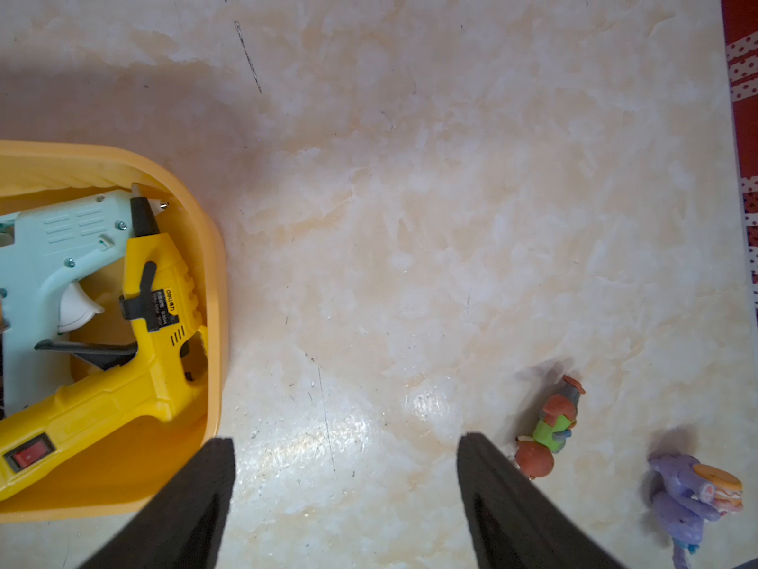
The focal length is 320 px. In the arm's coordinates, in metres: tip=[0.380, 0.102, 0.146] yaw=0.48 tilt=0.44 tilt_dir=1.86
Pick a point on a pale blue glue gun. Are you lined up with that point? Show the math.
Pale blue glue gun: pixel (28, 253)
Spot straight below the gripper: (325, 347)
Offset right in the picture ~ -0.169 m
Offset up in the picture ~ 0.060 m
Picture right, in the arm's axes = (cos(yaw), sin(yaw)) = (cos(0.48), sin(0.48)) = (0.887, 0.462)
Picture up, in the arm's axes = (-sin(yaw), cos(yaw)) = (-0.462, 0.887)
Move = offset right * picture right + offset up * picture up = -0.169 * (0.887, 0.462) + 0.060 * (-0.462, 0.887) = (-0.178, -0.025) m
Goal = tip + move = (0.380, 0.102) + (-0.178, -0.025) = (0.202, 0.077) m
Distance to move = sqrt((-0.178)**2 + (-0.025)**2) = 0.180 m
Lined up (within 0.02 m)? 0.180 >= 0.02, so no
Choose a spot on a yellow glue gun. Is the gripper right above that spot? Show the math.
Yellow glue gun: pixel (3, 457)
Spot straight below the gripper: (325, 347)
Offset right in the picture ~ -0.152 m
Offset up in the picture ~ -0.029 m
Picture right, in the arm's axes = (cos(yaw), sin(yaw)) = (cos(0.48), sin(0.48)) = (0.887, 0.462)
Picture up, in the arm's axes = (-sin(yaw), cos(yaw)) = (-0.462, 0.887)
Move = offset right * picture right + offset up * picture up = -0.152 * (0.887, 0.462) + (-0.029) * (-0.462, 0.887) = (-0.121, -0.096) m
Goal = tip + move = (0.380, 0.102) + (-0.121, -0.096) = (0.259, 0.006) m
Distance to move = sqrt((-0.121)**2 + (-0.096)**2) = 0.154 m
Lined up (within 0.02 m)? 0.154 >= 0.02, so no
